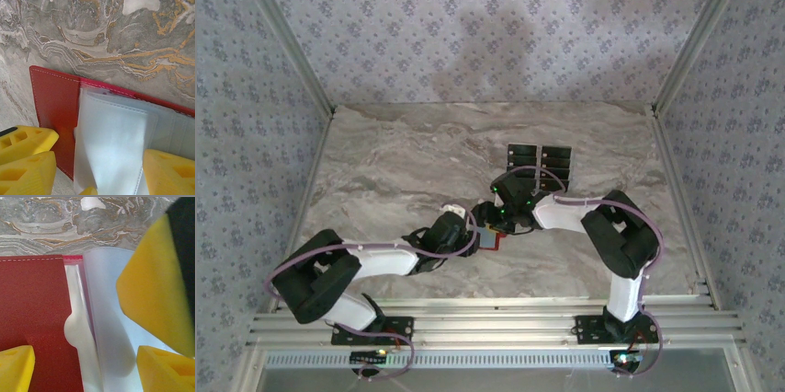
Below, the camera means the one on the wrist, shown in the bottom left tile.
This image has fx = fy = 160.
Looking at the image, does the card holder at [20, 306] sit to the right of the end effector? Nope
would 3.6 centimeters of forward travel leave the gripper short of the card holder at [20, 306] Nope
